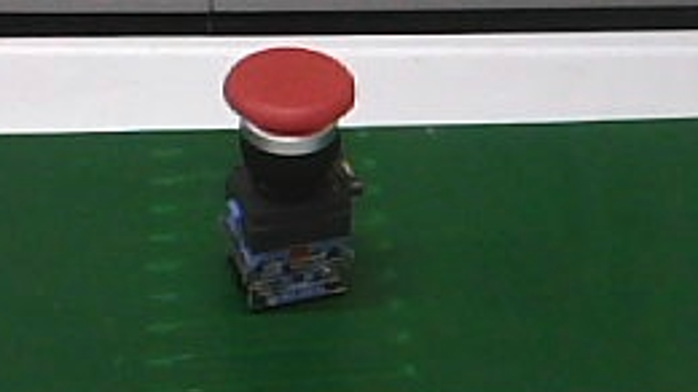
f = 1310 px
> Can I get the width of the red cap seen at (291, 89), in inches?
Approximately 1.4 inches.
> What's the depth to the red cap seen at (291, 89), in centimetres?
Approximately 37.5 centimetres.
